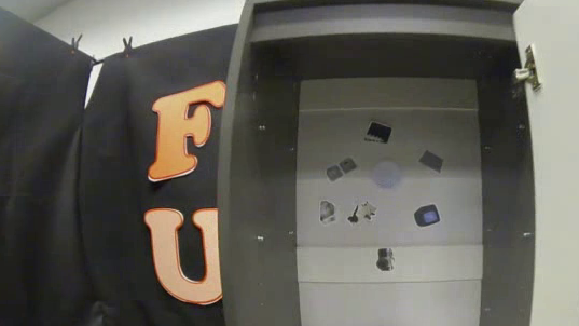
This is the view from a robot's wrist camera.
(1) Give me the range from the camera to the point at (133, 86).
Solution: 108.7cm
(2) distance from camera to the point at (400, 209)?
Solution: 60.3cm
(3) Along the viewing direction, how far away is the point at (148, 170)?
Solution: 99.1cm
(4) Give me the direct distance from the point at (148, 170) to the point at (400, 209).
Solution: 73.5cm
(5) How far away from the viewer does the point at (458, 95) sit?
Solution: 62.2cm
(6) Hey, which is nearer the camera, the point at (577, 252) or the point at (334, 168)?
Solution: the point at (577, 252)
